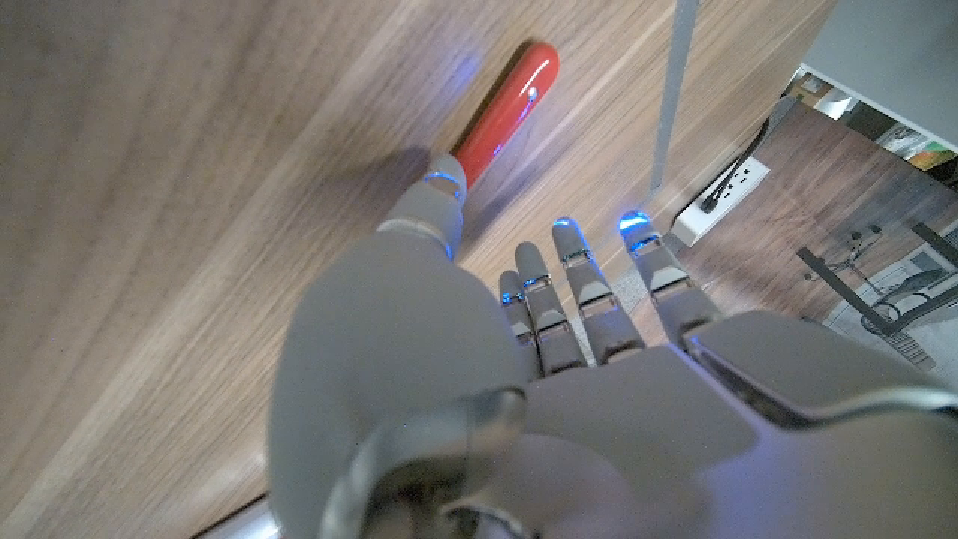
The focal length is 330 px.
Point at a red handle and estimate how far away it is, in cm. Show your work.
Location: (530, 80)
Endpoints: (490, 103), (520, 124)
Apparent span = √((520 - 490)² + (124 - 103)²) = 37 px
Physical span ≈ 1.5 cm
Depth = focal length · physical span / apparent span = 330 · 1.5 / 37 = 13.4 cm
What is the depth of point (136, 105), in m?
0.08
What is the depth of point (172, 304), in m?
0.12
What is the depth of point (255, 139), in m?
0.10
